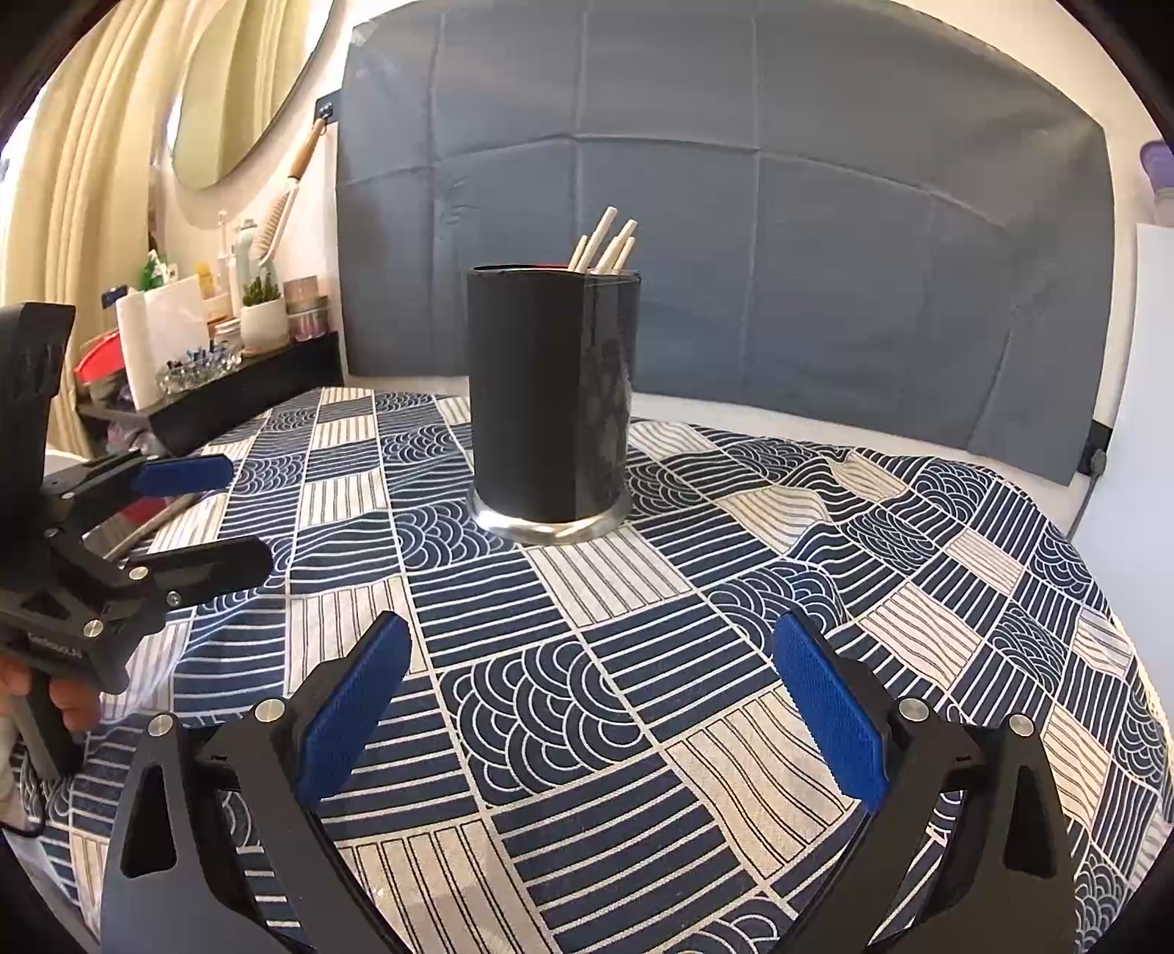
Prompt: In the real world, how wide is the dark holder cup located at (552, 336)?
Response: The estimated width of the dark holder cup located at (552, 336) is 9.7 cm.

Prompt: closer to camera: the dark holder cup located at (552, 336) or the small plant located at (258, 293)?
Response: Of the small plant located at (258, 293) and the dark holder cup located at (552, 336), the one nearer the lens is the dark holder cup.

